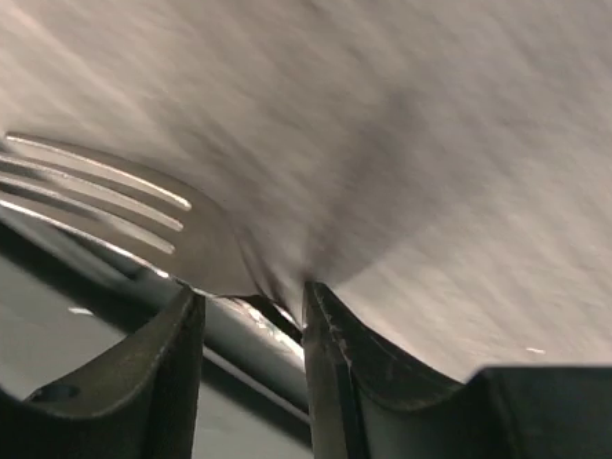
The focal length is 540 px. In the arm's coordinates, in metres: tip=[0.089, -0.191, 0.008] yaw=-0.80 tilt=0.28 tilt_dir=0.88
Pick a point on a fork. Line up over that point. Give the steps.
Fork: at (152, 219)
Spot straight below the gripper: (256, 292)
Gap right in the picture ≈ -0.027 m
Gap up in the picture ≈ 0.024 m
Picture right, in the arm's axes = (cos(yaw), sin(yaw)) = (cos(-0.80), sin(-0.80)) = (0.697, -0.717)
Picture up, in the arm's axes = (-sin(yaw), cos(yaw)) = (0.717, 0.697)
Move = gap right * picture right + gap up * picture up = -0.027 * (0.697, -0.717) + 0.024 * (0.717, 0.697) = (-0.002, 0.036) m
Target = tip + move = (0.089, -0.191) + (-0.002, 0.036) = (0.087, -0.155) m
Distance to move = sqrt((-0.002)^2 + 0.036^2) = 0.036 m
Already lined up (within 0.02 m)? 0.036 >= 0.02, so no
